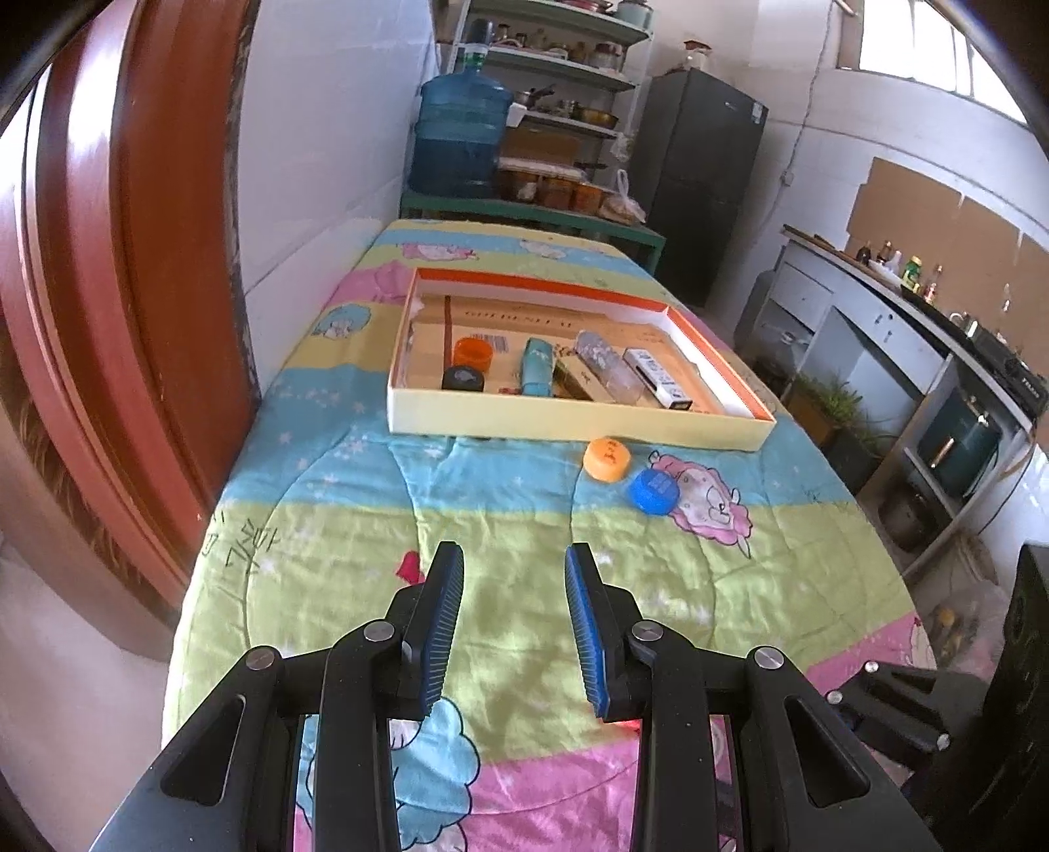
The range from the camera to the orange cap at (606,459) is 245 mm.
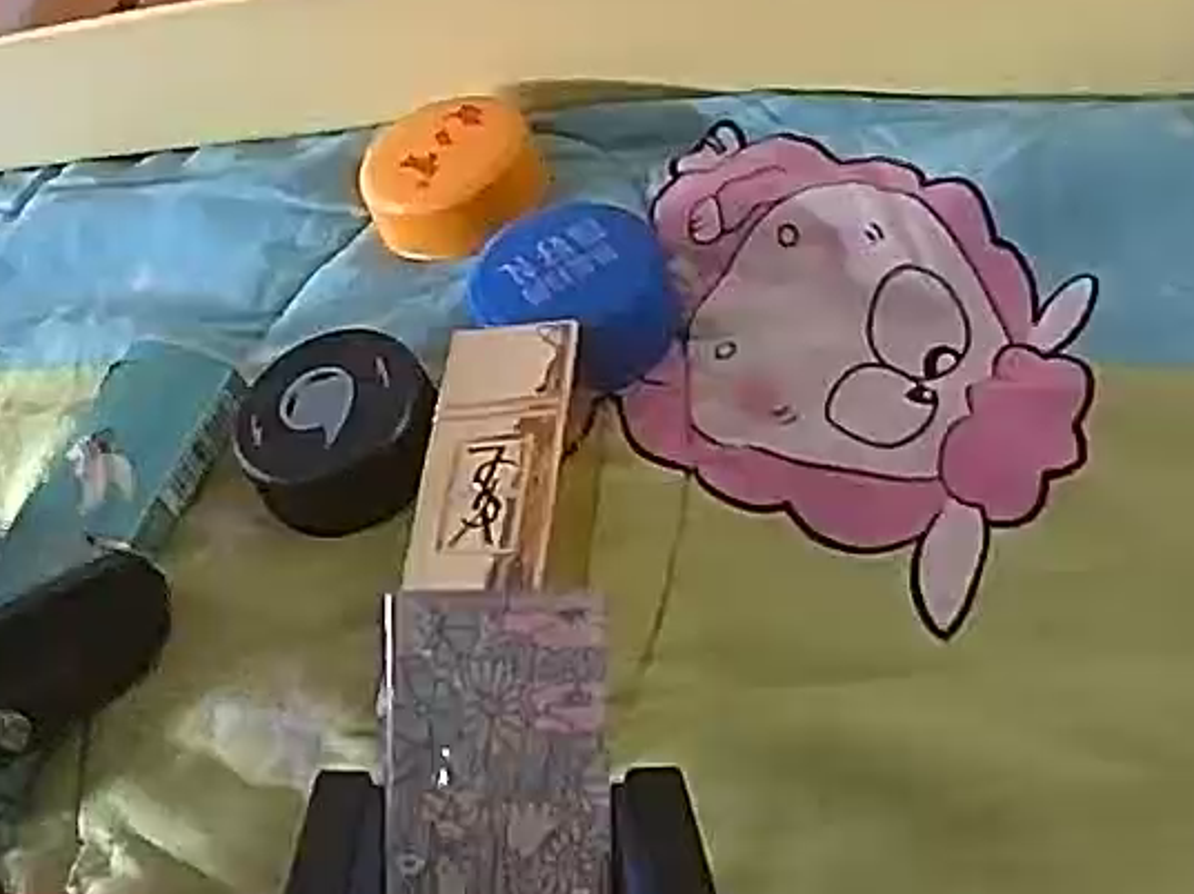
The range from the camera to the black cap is 191 mm.
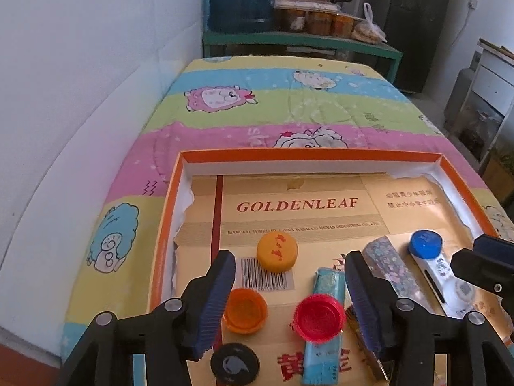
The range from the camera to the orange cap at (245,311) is 144 mm.
